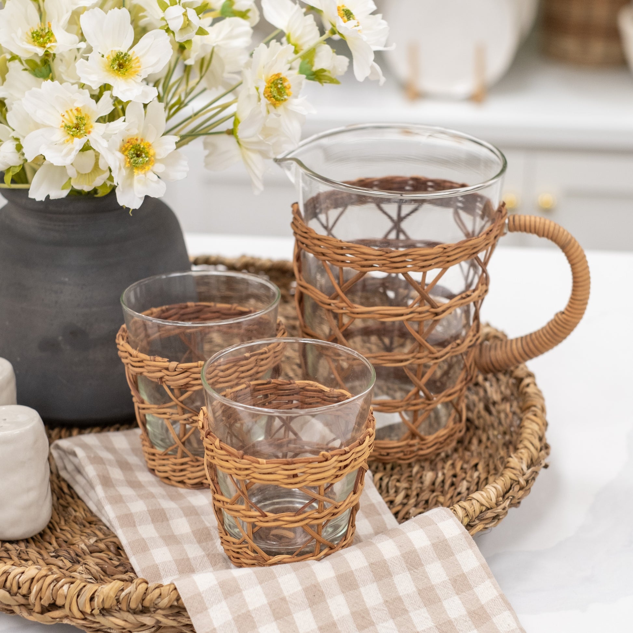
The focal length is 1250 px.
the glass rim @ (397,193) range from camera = 71.7 centimeters
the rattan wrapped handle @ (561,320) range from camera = 79.3 centimeters
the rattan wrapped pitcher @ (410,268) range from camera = 72.8 centimeters
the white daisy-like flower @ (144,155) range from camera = 70.1 centimeters
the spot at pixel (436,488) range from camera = 77.8 centimeters
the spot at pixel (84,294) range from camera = 77.7 centimeters
